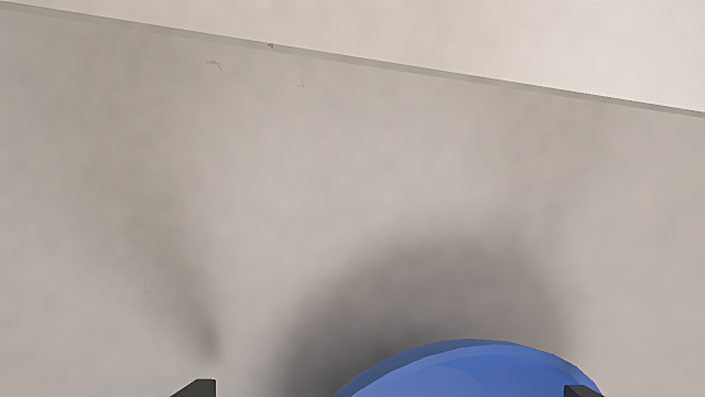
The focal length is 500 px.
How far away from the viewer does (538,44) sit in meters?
0.901

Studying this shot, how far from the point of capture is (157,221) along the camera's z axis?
0.133m

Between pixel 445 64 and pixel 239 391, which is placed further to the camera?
pixel 445 64

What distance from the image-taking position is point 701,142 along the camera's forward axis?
0.171 m

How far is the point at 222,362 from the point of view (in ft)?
0.494

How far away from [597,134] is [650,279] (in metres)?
0.065

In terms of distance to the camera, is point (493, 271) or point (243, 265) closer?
point (243, 265)

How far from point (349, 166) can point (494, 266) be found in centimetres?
6.2

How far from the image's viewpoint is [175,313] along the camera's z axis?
14.2 centimetres

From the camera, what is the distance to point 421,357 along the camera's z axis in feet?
0.423

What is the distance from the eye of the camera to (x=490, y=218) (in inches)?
6.26

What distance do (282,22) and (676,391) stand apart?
0.718 metres

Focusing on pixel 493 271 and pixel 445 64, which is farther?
pixel 445 64

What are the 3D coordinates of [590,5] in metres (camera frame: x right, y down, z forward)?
(0.433, -0.351, 0.904)

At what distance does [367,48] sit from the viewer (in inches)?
32.51

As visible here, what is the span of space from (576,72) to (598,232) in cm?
87.3

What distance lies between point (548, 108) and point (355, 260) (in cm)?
7.5

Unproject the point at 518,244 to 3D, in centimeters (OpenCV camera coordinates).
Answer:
(5.5, 1.6, 16.5)

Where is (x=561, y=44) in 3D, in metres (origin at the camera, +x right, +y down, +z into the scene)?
(0.383, -0.282, 0.912)

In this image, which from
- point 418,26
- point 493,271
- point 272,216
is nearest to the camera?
point 272,216

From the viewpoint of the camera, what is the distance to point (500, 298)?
170mm

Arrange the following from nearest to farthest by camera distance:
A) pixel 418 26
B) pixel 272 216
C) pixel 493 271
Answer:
pixel 272 216 < pixel 493 271 < pixel 418 26

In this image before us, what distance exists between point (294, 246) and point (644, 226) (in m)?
0.125
